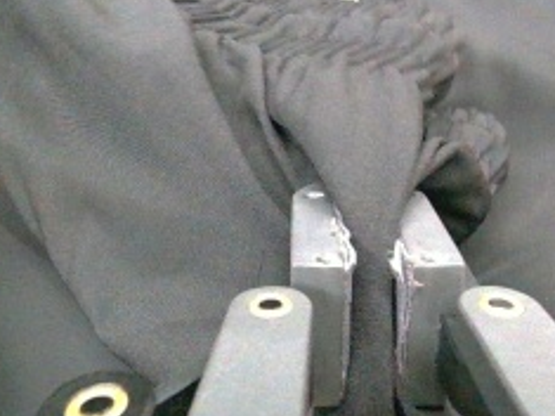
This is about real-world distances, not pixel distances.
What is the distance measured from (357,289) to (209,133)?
0.210ft

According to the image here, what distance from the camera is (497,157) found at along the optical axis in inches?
5.78

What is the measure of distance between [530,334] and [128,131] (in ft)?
0.373

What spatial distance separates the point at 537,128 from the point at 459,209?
0.082m

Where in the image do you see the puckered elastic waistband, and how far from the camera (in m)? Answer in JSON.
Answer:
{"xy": [310, 22], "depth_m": 0.171}

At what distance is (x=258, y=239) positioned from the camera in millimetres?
121

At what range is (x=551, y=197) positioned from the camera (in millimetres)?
177

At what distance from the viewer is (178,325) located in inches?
5.03

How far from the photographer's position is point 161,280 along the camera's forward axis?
0.135 m

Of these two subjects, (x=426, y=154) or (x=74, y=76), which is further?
(x=74, y=76)

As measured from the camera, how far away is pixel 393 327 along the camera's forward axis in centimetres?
8.3

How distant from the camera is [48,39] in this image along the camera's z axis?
0.508 feet

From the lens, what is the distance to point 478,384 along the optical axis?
61mm

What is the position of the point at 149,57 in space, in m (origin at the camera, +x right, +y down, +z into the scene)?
(-0.035, -0.041, 0.142)

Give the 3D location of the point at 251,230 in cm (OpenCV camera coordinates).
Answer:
(-0.6, 0.5, 12.3)

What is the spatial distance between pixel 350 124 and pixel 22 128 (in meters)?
0.108

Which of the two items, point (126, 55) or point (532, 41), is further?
point (532, 41)

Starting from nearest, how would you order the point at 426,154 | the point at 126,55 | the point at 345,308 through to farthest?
the point at 345,308
the point at 426,154
the point at 126,55
